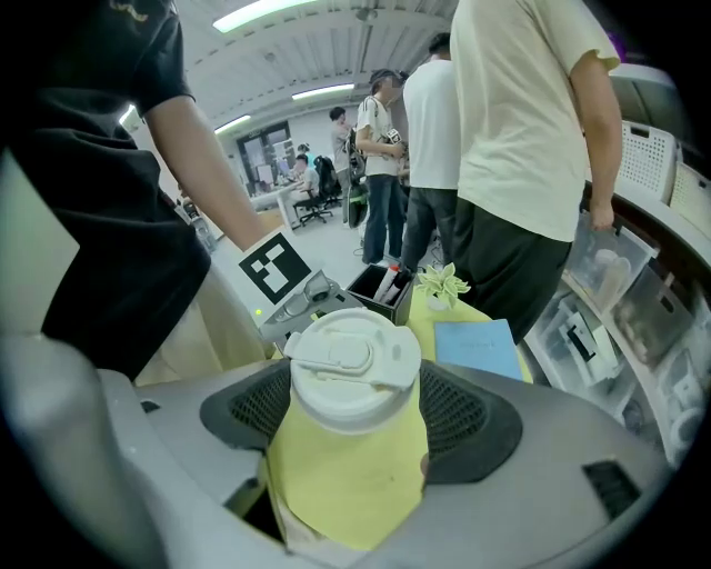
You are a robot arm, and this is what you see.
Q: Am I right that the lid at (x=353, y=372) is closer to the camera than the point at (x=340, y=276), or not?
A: Yes.
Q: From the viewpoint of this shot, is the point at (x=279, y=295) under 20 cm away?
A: Yes.
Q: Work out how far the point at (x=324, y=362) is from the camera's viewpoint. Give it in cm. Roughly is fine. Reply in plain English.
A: As far as I can tell, the point at (x=324, y=362) is 10 cm from the camera.
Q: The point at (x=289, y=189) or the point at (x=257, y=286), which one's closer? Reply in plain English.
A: In the depth comparison of the point at (x=257, y=286) and the point at (x=289, y=189), the closer one is the point at (x=257, y=286).
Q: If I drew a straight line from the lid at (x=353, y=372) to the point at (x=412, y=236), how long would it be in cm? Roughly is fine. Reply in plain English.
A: The lid at (x=353, y=372) and the point at (x=412, y=236) are 104 cm apart.
